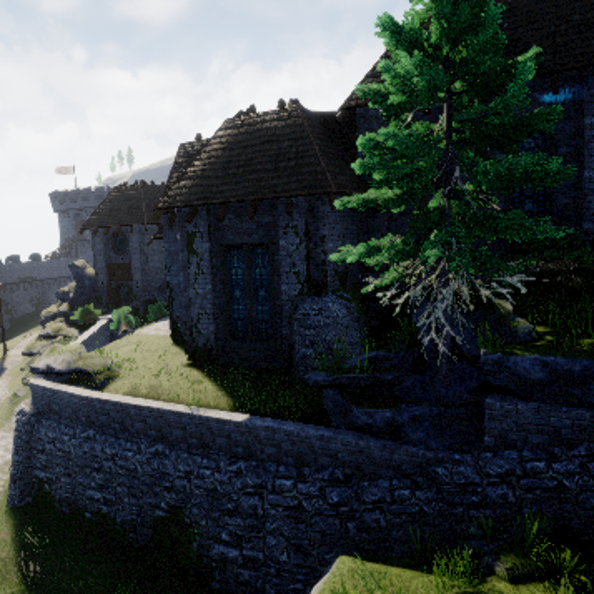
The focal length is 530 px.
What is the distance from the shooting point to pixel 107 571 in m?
14.6

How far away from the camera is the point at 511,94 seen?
399 inches

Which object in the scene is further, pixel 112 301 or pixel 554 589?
pixel 112 301

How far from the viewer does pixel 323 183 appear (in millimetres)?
16526

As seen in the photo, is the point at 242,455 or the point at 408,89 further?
the point at 242,455

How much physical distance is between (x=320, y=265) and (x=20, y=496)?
13.1 metres

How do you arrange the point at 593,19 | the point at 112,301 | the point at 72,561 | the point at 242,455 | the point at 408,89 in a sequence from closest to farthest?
the point at 408,89
the point at 242,455
the point at 72,561
the point at 593,19
the point at 112,301

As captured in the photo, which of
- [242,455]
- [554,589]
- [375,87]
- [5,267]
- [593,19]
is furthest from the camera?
[5,267]

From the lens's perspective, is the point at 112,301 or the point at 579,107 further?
the point at 112,301

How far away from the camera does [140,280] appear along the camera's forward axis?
1579 inches

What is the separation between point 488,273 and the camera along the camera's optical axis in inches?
501

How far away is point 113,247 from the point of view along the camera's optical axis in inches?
1632

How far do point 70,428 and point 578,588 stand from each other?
14107mm

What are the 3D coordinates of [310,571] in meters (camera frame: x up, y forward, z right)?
(-6.45, 12.60, 0.26)

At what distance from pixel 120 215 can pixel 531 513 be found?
1438 inches

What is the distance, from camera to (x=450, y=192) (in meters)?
11.9

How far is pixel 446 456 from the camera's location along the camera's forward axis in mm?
11656

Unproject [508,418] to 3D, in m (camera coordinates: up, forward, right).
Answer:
(-2.40, 11.03, 4.11)

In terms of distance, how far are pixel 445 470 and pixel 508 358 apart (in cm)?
266

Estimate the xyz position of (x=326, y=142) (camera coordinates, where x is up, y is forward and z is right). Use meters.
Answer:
(5.41, 18.85, 0.97)

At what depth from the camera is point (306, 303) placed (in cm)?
1732

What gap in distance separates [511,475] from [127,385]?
1195 cm

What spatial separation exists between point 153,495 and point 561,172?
500 inches
